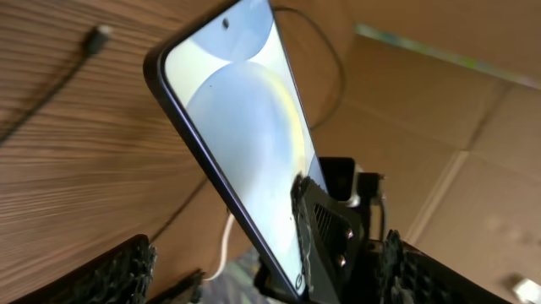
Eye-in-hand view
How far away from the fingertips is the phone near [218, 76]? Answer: 68 mm
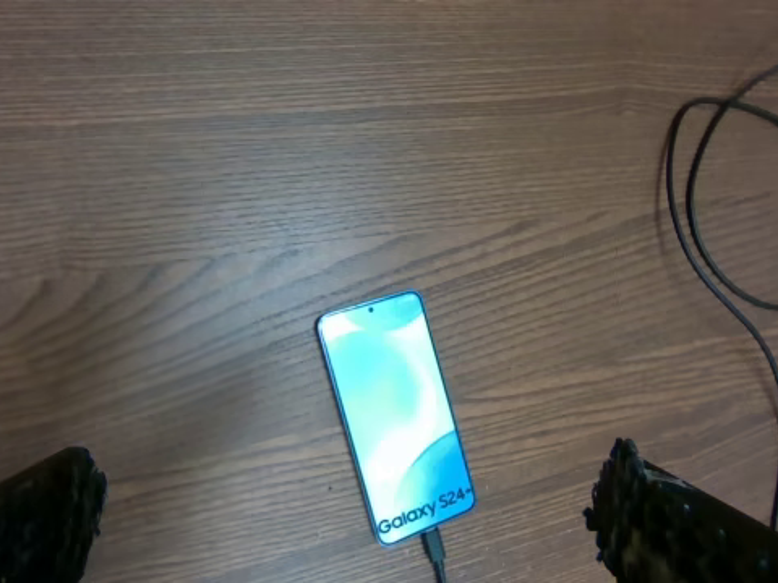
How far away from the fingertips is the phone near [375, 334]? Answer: 257 mm
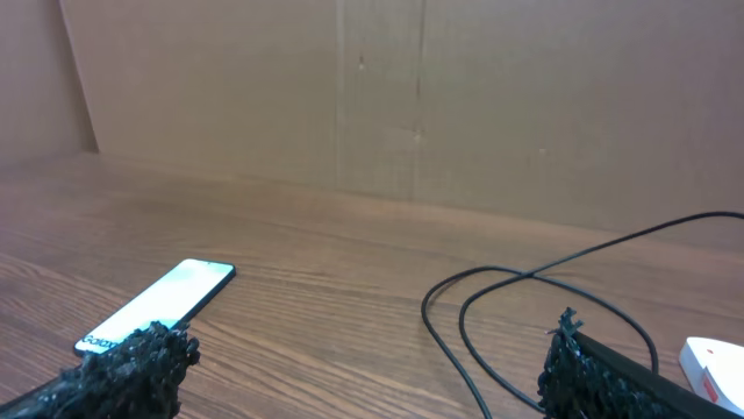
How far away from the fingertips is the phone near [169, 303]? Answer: 375 mm
